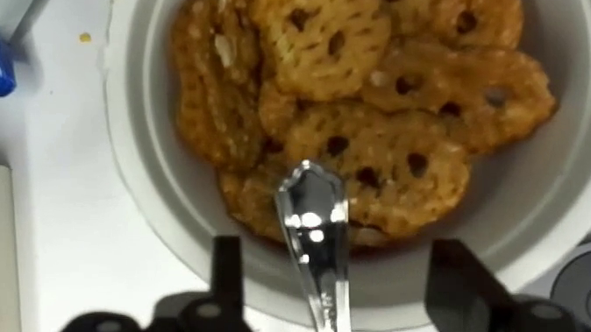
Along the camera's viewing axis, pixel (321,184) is 0.189 metres out.
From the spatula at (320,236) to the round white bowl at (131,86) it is 0.077 metres.
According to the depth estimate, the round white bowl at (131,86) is 0.203 metres from the camera.
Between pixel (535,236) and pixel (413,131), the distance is 0.046 metres.
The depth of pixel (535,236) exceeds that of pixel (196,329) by 0.072 metres.
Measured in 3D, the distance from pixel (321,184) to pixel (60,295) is 0.131 metres.
